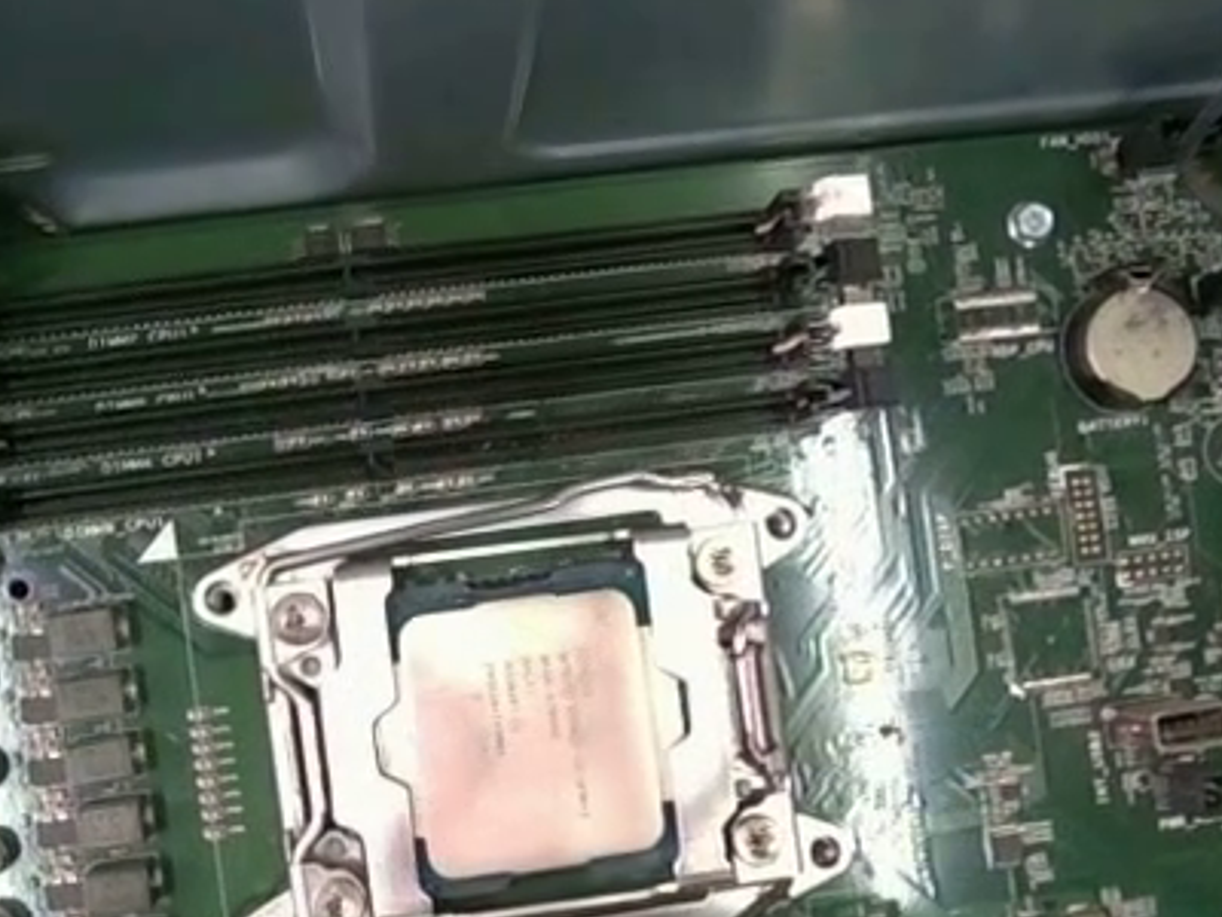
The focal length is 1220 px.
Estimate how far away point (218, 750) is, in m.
0.198
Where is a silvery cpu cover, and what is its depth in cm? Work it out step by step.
Position in the image: (334, 756)
Edge pixels: (277, 765), (773, 690)
Apparent size = √((773 − 277)² + (765 − 690)²) = 502 px
True size ≈ 8.2 cm
Distance = focal length × true size ÷ apparent size = 1220 × 8.2 ÷ 502 = 19.9 cm
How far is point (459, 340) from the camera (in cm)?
20.1
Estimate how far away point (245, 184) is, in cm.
19.6
